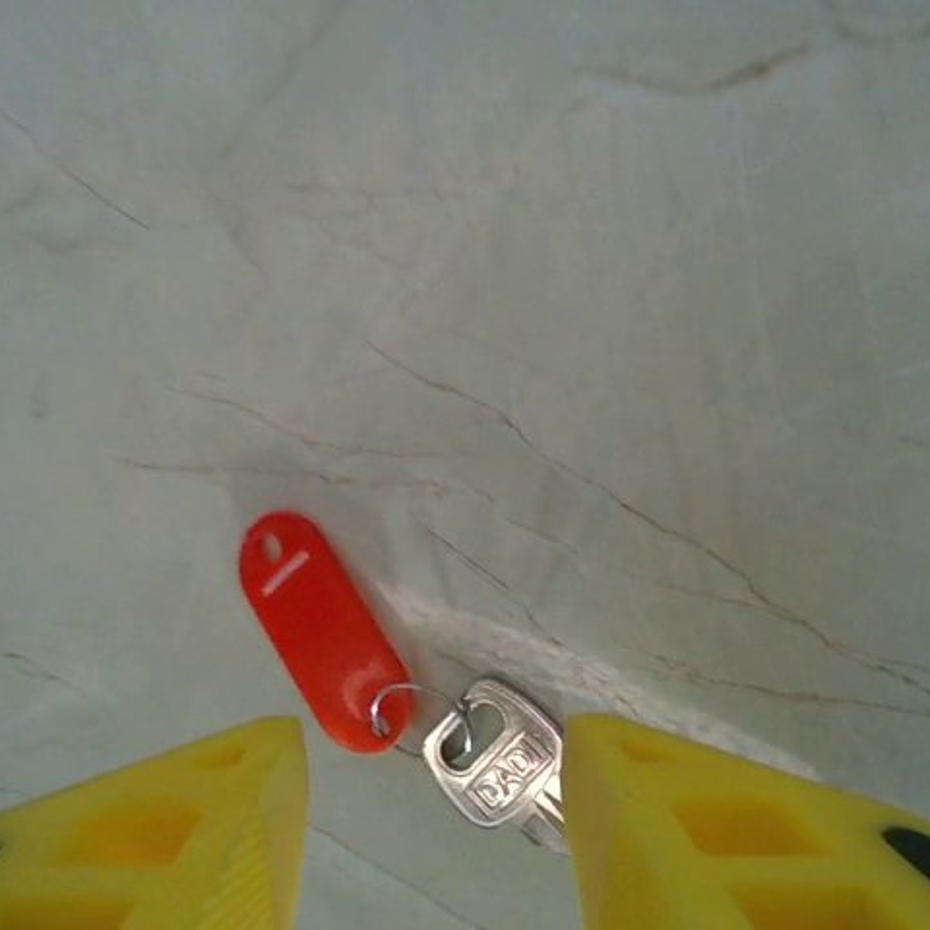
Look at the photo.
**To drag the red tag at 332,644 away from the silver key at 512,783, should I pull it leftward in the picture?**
yes

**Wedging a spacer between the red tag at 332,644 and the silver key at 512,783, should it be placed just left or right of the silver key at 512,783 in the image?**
left

